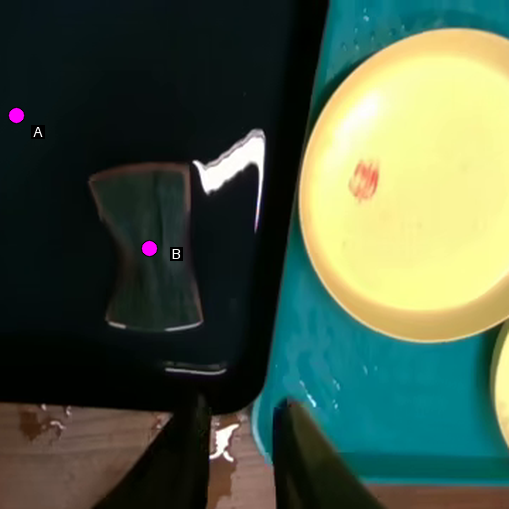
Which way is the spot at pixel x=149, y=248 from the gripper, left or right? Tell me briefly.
Left, I think.
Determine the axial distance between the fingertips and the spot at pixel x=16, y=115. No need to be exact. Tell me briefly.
0.18 m ahead.
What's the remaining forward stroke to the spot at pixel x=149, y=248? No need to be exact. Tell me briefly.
Still 0.15 m.
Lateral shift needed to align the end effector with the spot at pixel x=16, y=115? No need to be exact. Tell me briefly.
0.12 m left to line up with the spot at pixel x=16, y=115.
